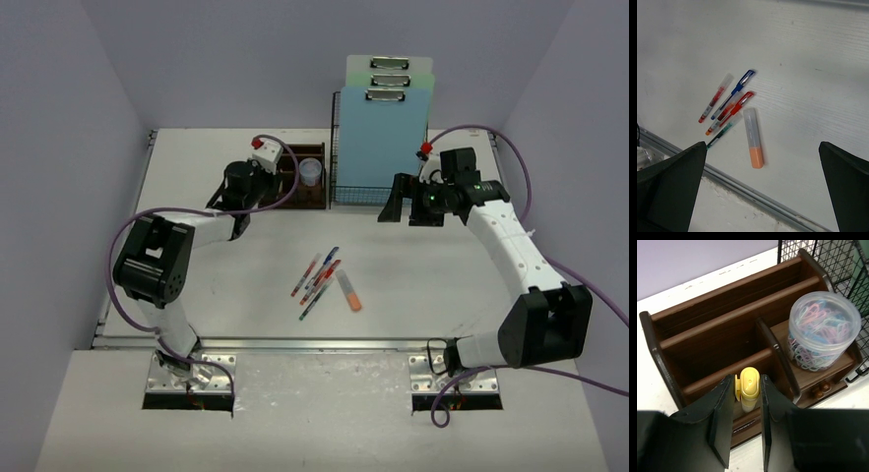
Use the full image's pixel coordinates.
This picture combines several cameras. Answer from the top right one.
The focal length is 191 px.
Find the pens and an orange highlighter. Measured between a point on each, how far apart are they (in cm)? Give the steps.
Pens: at (728, 104), depth ≈ 37.9 cm
Orange highlighter: at (753, 137), depth ≈ 36.3 cm
Gap in the image plane ≈ 8.2 cm
Depth gap = 37.9 − 36.3 = 1.6 cm
Straight-line distance = √(gap in the image plane² + depth gap²) = √(8.2² + 1.6²) = 8.4 cm
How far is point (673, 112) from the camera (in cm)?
47.6
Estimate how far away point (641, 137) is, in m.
0.567
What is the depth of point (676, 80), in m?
0.441
